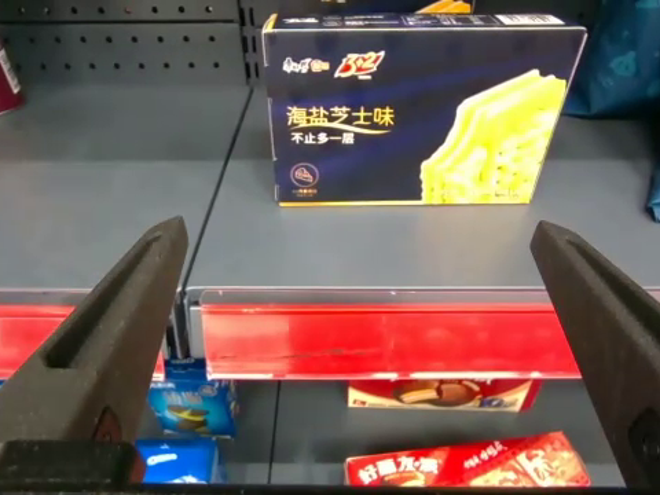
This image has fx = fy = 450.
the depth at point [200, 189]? Approx. 31.3 centimeters
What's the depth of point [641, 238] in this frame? Approx. 26.5 centimeters
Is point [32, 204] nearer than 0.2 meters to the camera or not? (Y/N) N
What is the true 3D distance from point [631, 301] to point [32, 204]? Approx. 33.3 centimeters
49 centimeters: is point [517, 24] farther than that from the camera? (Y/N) N
